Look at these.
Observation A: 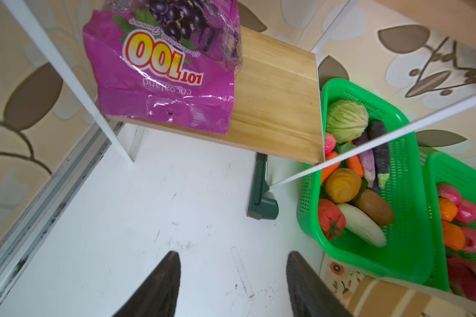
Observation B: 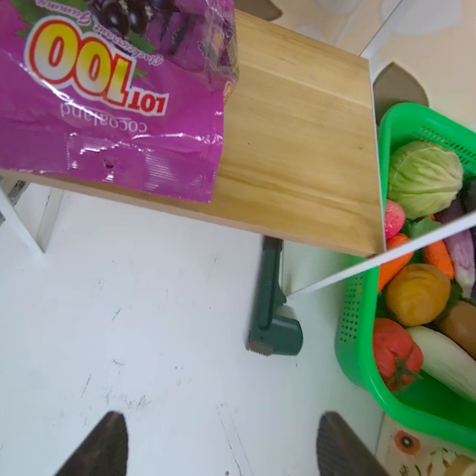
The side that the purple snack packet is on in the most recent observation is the left.
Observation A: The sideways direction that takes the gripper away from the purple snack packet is right.
